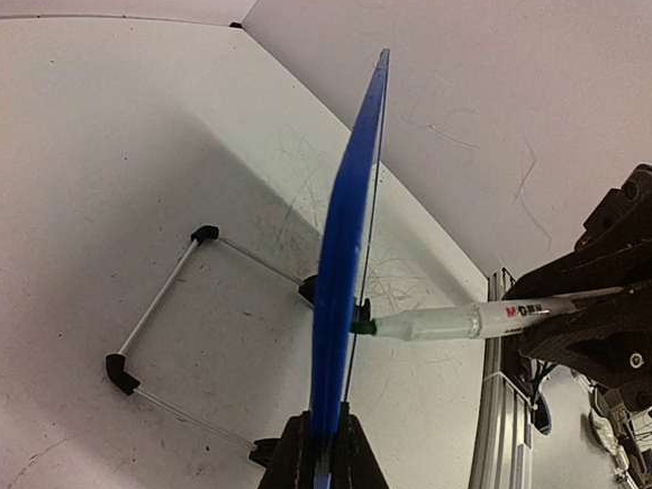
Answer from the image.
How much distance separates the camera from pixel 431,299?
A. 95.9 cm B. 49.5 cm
B. 49.5 cm
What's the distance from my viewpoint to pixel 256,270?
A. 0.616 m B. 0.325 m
B. 0.325 m
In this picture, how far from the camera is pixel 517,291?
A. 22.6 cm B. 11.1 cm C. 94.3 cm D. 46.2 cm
B. 11.1 cm
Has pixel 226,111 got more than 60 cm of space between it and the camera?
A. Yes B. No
B. No
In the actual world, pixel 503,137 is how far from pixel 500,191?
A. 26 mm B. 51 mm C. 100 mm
C. 100 mm
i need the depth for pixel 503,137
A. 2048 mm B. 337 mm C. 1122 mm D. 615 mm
D. 615 mm
